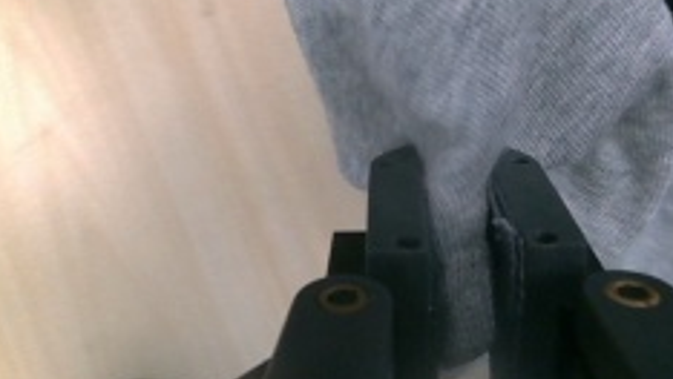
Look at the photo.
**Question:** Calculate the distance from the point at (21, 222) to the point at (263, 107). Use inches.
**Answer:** Roughly 4.3 in.

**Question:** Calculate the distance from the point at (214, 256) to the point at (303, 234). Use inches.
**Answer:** Roughly 1.5 in.

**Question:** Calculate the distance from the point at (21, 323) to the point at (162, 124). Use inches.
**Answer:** Roughly 3.9 in.

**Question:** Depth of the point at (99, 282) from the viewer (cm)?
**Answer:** Roughly 26.1 cm.

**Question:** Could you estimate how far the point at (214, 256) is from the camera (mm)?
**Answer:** Roughly 254 mm.

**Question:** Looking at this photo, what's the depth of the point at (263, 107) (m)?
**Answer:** Roughly 0.250 m.

